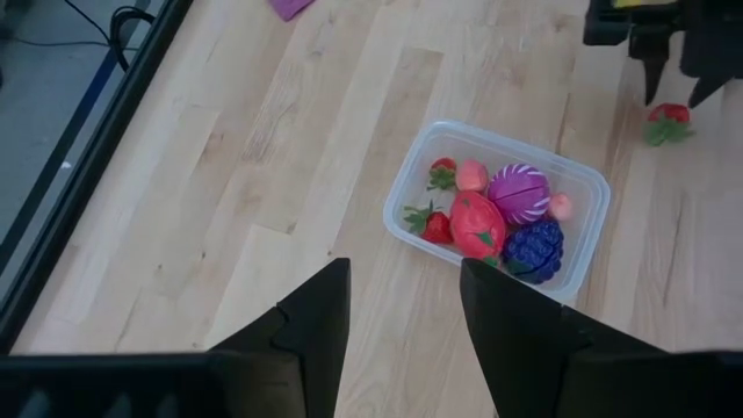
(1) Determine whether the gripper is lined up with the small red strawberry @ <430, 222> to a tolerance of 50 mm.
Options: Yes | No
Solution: No
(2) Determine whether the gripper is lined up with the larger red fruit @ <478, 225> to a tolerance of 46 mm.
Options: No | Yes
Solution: No
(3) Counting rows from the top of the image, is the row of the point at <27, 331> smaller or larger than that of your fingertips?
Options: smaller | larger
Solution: larger
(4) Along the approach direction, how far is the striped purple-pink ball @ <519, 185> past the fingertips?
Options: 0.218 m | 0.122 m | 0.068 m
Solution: 0.218 m
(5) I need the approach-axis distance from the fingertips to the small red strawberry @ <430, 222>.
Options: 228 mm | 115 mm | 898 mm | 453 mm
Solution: 228 mm
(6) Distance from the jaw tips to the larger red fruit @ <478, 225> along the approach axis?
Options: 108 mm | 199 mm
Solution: 199 mm
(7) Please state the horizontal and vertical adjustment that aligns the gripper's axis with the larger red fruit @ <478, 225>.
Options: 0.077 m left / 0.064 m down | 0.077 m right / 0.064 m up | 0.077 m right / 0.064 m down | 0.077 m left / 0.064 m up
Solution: 0.077 m right / 0.064 m down
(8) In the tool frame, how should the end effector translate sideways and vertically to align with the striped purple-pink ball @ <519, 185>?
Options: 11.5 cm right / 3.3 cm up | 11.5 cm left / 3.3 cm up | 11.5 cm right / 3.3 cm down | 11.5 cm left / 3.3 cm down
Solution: 11.5 cm right / 3.3 cm down
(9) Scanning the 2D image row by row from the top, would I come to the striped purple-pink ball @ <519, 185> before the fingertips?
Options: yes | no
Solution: yes
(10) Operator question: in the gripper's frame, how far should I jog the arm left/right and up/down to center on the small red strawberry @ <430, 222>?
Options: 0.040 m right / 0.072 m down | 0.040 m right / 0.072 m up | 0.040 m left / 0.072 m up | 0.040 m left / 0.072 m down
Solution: 0.040 m right / 0.072 m down
